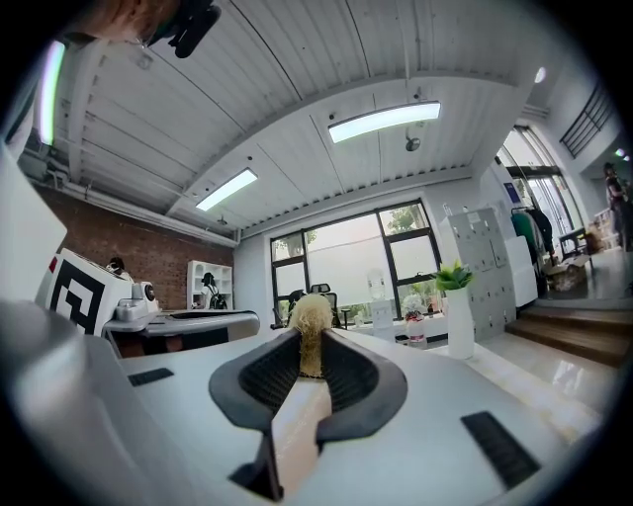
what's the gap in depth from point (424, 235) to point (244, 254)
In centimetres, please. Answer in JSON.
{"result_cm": 123}
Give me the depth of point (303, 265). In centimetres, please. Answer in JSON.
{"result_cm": 334}
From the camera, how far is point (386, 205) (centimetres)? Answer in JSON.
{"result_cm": 280}
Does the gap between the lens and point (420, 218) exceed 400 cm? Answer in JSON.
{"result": false}
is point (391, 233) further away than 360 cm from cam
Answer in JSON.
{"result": false}
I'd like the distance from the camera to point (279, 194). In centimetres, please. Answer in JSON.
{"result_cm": 263}
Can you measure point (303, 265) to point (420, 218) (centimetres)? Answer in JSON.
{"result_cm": 269}
